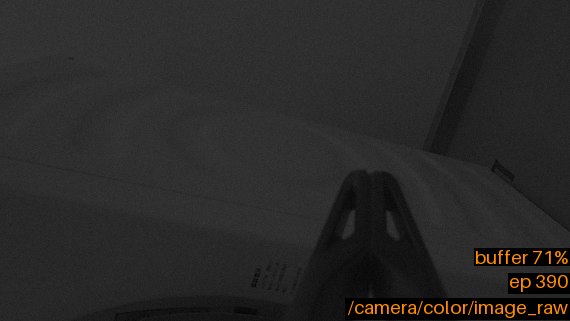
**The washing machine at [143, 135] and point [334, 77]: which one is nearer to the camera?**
the washing machine at [143, 135]

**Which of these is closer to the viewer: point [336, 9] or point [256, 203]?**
point [256, 203]

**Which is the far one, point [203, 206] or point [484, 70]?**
point [484, 70]

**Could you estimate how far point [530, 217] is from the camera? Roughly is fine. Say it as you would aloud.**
fifty-five centimetres

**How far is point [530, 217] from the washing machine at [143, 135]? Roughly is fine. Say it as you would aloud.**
forty-nine centimetres

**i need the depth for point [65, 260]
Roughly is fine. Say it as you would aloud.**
thirty-five centimetres

